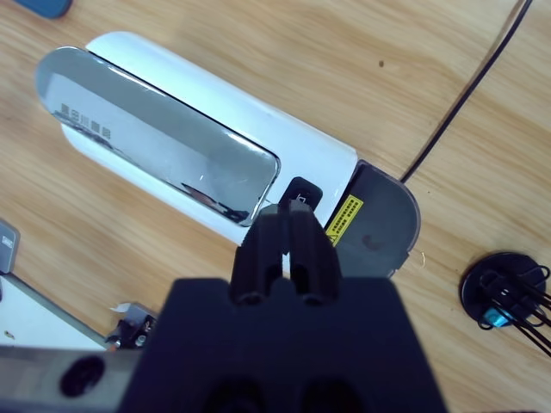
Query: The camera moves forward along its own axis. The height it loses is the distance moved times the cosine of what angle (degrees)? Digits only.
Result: 13
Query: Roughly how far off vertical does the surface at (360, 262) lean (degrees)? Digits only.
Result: 90
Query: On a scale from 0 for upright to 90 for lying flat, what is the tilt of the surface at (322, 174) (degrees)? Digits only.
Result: 60
